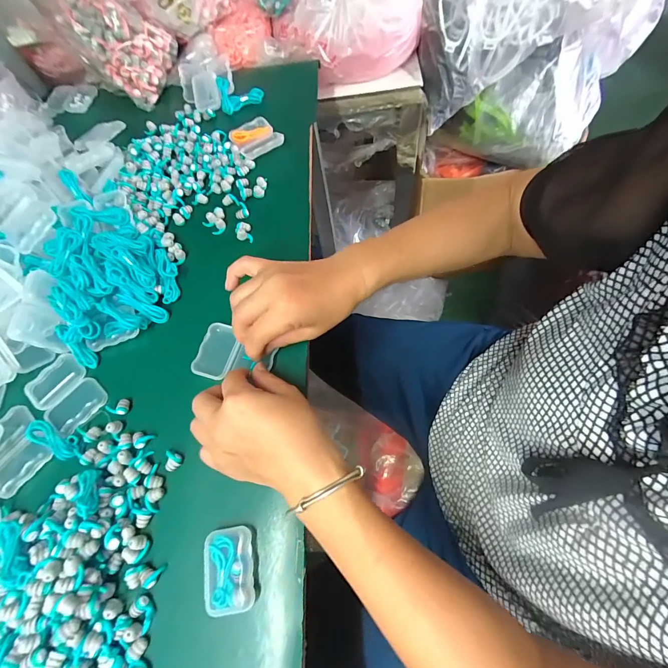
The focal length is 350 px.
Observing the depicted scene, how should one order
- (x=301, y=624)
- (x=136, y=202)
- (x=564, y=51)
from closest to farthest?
(x=301, y=624)
(x=136, y=202)
(x=564, y=51)

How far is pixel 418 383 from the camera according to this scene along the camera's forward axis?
0.470 metres

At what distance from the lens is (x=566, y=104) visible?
2.393 ft

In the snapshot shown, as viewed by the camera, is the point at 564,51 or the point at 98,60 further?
the point at 564,51

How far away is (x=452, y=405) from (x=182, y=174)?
1.481ft

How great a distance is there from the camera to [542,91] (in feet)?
2.212

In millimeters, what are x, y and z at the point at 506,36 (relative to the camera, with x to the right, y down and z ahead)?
(288, -497, 586)

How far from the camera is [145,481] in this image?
301mm

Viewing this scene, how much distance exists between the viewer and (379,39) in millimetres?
544

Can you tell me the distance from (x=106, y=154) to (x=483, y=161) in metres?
0.753

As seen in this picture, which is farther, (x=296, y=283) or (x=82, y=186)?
(x=82, y=186)

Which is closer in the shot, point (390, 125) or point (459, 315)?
point (390, 125)

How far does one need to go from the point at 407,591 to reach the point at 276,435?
4.93 inches

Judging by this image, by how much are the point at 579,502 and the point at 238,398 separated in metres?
0.237

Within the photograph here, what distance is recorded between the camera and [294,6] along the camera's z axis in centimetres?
56.9

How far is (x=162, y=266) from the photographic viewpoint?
1.242 feet

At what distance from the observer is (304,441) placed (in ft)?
0.809

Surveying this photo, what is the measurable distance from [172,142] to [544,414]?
519mm

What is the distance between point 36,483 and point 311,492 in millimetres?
268

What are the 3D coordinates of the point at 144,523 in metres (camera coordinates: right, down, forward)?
(-0.157, 0.157, 0.291)

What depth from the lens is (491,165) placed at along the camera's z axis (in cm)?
81.2

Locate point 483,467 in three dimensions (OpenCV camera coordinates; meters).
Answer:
(0.142, 0.127, 0.333)

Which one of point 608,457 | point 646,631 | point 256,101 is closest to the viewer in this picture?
point 646,631
